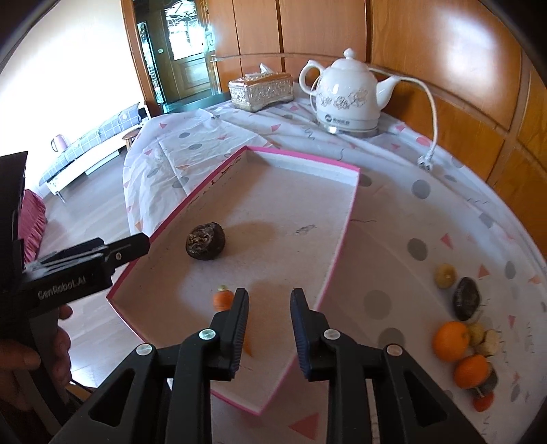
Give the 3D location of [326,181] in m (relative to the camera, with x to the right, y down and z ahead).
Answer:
(0.084, -0.081, 0.288)

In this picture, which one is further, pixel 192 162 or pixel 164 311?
pixel 192 162

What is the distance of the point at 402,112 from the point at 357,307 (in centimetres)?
47.6

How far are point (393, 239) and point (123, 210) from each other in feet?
4.886

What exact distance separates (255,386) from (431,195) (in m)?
0.341

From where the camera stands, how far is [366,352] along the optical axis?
2.74 inches

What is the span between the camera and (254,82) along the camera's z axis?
47.1 cm

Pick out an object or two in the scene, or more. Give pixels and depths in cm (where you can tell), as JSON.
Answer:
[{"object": "silver tissue box", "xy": [261, 91], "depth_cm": 49.6}, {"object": "white floral kettle", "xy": [345, 93], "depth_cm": 32.3}, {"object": "dark fruit", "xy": [466, 298]}, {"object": "small orange fruit", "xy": [223, 298], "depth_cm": 17.6}]

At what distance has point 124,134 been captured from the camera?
158.6 centimetres

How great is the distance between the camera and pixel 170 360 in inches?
2.58

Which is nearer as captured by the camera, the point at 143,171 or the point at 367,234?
the point at 367,234

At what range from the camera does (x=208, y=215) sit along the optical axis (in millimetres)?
266

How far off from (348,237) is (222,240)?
0.139 m

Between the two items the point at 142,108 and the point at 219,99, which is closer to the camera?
the point at 219,99

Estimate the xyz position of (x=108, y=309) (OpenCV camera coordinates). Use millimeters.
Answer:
(-759, 341, 747)

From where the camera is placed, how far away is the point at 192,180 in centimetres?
32.6

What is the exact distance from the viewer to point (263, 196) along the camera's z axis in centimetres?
27.8

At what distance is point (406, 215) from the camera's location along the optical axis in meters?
0.242
